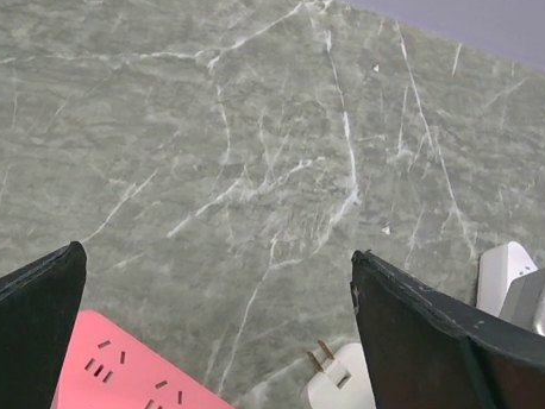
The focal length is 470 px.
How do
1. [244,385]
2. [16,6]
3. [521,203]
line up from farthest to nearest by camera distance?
[521,203] → [16,6] → [244,385]

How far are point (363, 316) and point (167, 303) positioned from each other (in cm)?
21.8

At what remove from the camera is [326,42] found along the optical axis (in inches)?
20.09

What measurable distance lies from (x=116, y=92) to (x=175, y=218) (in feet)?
0.41

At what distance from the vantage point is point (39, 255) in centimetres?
30.8

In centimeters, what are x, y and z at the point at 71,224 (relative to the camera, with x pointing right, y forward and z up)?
(-14.5, 32.5, -1.4)

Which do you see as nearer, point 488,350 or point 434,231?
point 488,350

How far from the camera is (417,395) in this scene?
0.319 ft

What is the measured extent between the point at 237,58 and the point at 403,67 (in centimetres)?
20.2

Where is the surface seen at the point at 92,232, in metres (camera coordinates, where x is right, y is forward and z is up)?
(-0.131, 0.328, -0.020)

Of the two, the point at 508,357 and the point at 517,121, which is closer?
the point at 508,357

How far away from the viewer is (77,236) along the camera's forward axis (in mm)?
323

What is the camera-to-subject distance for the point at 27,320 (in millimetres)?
107

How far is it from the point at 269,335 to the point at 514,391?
0.29 meters

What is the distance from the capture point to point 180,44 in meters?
0.43

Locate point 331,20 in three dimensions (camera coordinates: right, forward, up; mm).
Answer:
(66, 529, 207)

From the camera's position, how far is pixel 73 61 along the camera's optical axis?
1.262 ft

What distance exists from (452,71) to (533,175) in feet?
0.49

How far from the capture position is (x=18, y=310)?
0.10 meters

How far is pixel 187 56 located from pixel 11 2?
160 millimetres

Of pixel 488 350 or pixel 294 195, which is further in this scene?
pixel 294 195

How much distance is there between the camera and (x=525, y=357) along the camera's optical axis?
0.227 feet

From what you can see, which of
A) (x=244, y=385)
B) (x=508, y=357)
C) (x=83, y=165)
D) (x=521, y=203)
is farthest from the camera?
(x=521, y=203)
